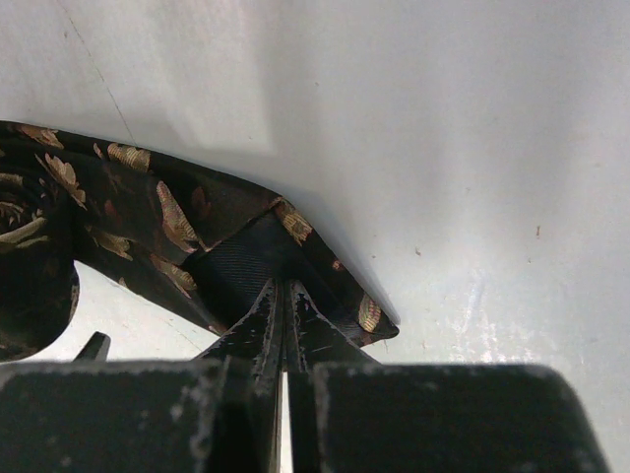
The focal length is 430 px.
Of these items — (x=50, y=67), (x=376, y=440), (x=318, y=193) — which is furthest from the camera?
(x=50, y=67)

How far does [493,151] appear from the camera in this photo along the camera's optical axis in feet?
0.335

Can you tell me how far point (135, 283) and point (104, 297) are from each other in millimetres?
46

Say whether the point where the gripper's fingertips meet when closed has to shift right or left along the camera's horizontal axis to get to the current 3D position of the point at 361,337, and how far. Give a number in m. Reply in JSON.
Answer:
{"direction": "right", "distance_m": 0.026}

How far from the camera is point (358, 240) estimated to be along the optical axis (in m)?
0.130

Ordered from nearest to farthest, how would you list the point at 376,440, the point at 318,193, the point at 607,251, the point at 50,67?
the point at 376,440 < the point at 607,251 < the point at 318,193 < the point at 50,67

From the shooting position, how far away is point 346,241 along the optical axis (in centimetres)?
13.2

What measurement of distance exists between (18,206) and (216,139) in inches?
3.95

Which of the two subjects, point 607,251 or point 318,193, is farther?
point 318,193

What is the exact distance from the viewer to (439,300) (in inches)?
5.01

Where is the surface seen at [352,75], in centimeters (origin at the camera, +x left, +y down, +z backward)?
(-0.9, -4.1, -10.8)

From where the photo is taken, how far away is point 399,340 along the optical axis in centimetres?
14.1

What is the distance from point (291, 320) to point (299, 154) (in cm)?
5.0

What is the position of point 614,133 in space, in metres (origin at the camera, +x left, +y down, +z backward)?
(-0.061, -0.021, -0.091)

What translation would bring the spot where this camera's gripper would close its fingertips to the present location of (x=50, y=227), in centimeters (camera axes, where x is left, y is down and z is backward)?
(9.2, -2.2, -0.9)

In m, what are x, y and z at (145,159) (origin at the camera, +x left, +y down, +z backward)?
(0.060, -0.027, -0.145)

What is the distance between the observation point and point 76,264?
21.3cm

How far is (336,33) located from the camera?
0.105 metres

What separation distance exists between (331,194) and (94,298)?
16.2cm

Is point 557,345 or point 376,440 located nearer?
point 376,440

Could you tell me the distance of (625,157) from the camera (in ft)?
0.301

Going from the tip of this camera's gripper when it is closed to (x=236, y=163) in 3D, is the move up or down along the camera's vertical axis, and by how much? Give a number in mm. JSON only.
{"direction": "up", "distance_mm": 42}

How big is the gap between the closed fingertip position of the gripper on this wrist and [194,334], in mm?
69

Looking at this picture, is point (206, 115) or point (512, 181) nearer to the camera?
point (512, 181)

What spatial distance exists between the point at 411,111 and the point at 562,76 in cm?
3.1

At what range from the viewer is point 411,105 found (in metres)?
0.105

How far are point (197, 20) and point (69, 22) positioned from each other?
0.185 ft
